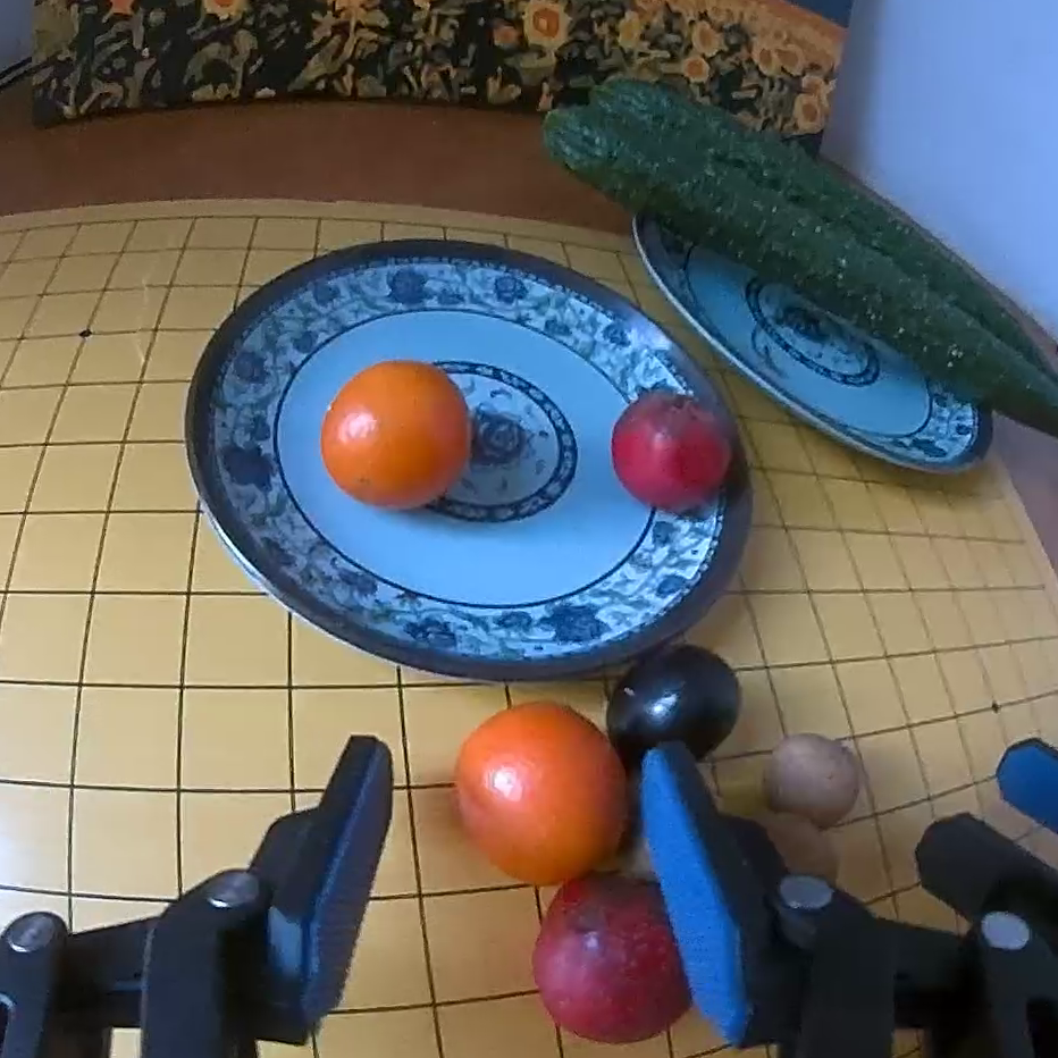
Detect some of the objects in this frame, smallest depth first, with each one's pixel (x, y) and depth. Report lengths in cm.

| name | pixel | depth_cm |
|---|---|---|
| red pomegranate | [609, 966] | 9.9 |
| orange fruit | [540, 790] | 11.4 |
| orange fruit | [396, 435] | 14.2 |
| red pomegranate | [671, 452] | 16.1 |
| blue and white plate | [537, 562] | 16.5 |
| blue and white plate | [849, 385] | 24.4 |

